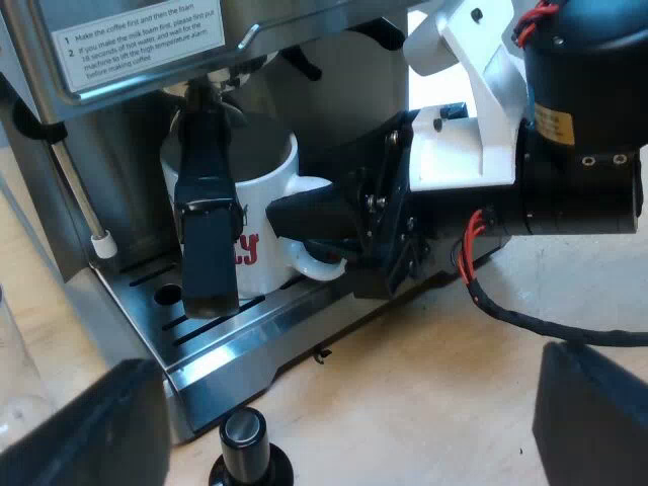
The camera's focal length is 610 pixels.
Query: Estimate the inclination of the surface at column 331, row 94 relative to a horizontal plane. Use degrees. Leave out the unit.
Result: 89
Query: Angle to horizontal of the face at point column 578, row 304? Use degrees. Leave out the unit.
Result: 0
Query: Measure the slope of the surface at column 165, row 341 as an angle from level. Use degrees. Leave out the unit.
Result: 1
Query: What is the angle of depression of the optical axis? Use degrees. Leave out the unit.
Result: 42
